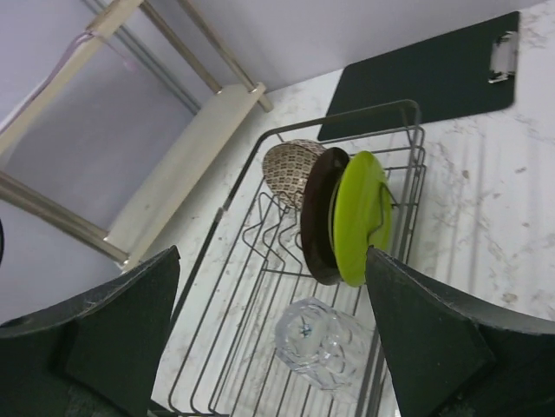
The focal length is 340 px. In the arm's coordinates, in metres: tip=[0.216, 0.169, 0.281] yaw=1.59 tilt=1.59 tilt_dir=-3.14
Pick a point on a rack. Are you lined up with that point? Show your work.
Rack: pixel (249, 273)
Where the gripper would land if lowered straight down: (436, 389)
Gap right in the image ≈ -0.230 m
Gap up in the image ≈ 0.204 m
Image right, in the arm's axes = (cos(yaw), sin(yaw)) = (cos(1.59), sin(1.59)) = (-0.019, 1.000)
Image up, in the arm's axes = (-sin(yaw), cos(yaw)) = (-1.000, -0.019)
Move = gap right * image right + gap up * image up = -0.230 * (-0.019, 1.000) + 0.204 * (-1.000, -0.019) = (-0.200, -0.234) m
Target = tip + move = (0.216, 0.169) + (-0.200, -0.234) = (0.016, -0.065) m
Distance to move = sqrt((-0.200)^2 + (-0.234)^2) = 0.308 m
Lined up (within 0.02 m)? 0.308 >= 0.02, so no
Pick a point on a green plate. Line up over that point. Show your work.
Green plate: pixel (357, 217)
Where the gripper would land if lowered straight down: (436, 389)
Gap right in the image ≈ -0.004 m
Gap up in the image ≈ 0.128 m
Image right, in the arm's axes = (cos(yaw), sin(yaw)) = (cos(1.59), sin(1.59)) = (-0.019, 1.000)
Image up, in the arm's axes = (-sin(yaw), cos(yaw)) = (-1.000, -0.019)
Move = gap right * image right + gap up * image up = -0.004 * (-0.019, 1.000) + 0.128 * (-1.000, -0.019) = (-0.128, -0.006) m
Target = tip + move = (0.216, 0.169) + (-0.128, -0.006) = (0.088, 0.163) m
Distance to move = sqrt((-0.128)^2 + (-0.006)^2) = 0.128 m
Lined up before moving (within 0.02 m)? 0.128 >= 0.02, so no
